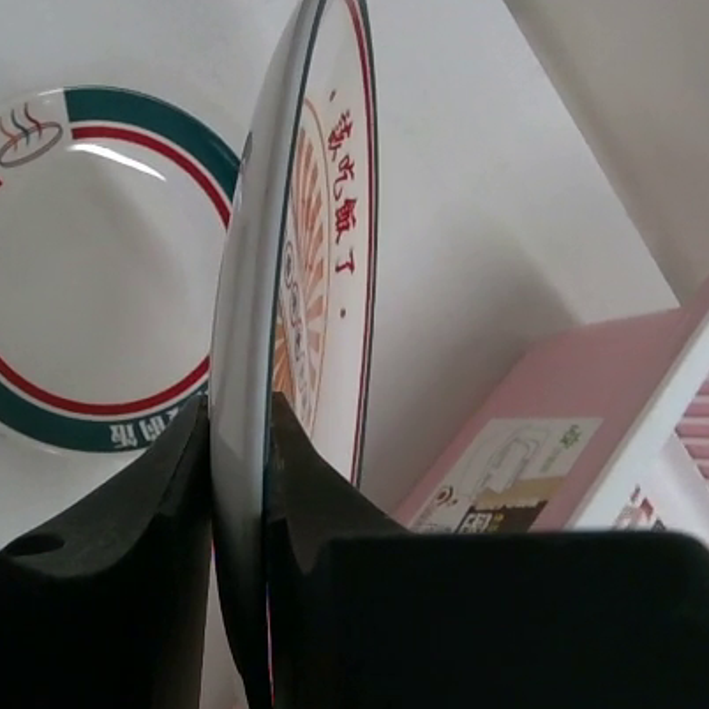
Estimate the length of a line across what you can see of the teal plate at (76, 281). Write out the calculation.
True size ≈ 17.4 cm
Opposite edges: (39, 442), (91, 86)
Size in pixels = √((91 - 39)² + (442 - 86)²) = 360 px
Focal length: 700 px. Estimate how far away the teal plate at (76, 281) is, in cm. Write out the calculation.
Distance = focal length × true size / size in pixels = 700 × 17.4 / 360 = 33.8 cm
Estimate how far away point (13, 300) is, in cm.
32.6
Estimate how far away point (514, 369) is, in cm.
44.6
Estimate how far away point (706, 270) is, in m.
0.529
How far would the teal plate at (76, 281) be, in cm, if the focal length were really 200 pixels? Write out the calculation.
Distance = focal length × true size / size in pixels = 200 × 17.4 / 360 = 9.7 cm
